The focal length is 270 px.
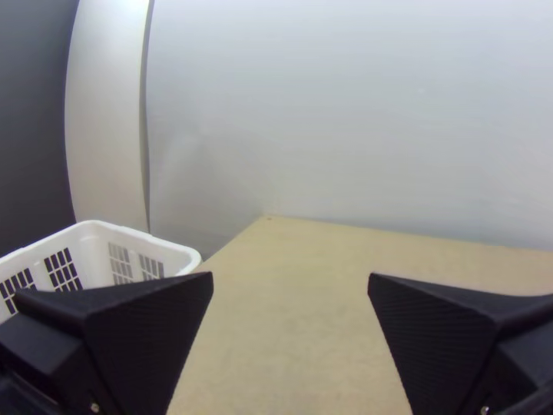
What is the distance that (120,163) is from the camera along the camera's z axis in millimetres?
732

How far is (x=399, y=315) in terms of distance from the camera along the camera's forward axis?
0.258 feet

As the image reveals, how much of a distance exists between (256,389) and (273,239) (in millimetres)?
292

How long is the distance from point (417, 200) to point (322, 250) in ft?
0.86

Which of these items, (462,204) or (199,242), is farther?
(199,242)

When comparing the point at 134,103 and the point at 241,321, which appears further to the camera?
the point at 134,103

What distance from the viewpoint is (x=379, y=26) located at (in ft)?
1.38

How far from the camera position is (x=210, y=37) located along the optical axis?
0.53 meters

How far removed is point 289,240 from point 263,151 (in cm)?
23.1

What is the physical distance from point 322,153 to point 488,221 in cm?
42.3

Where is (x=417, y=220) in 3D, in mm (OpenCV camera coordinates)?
(309, 27, 524)

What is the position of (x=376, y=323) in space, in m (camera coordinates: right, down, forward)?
(0.107, 0.126, 0.252)

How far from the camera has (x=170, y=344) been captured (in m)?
0.07

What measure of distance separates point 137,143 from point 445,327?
80.7cm

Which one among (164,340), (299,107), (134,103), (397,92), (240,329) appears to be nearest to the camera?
(164,340)

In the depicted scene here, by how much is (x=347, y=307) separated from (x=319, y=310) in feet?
0.11

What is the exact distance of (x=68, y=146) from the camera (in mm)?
815

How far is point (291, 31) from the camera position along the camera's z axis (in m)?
0.48

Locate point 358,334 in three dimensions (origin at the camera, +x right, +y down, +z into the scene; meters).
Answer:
(0.083, 0.130, 0.240)

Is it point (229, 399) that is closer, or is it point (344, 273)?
point (229, 399)

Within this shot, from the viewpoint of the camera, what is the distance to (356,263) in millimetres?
373

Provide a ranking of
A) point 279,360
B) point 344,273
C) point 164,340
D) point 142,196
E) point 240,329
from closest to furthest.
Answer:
point 164,340
point 279,360
point 240,329
point 344,273
point 142,196

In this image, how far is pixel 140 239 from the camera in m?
0.48
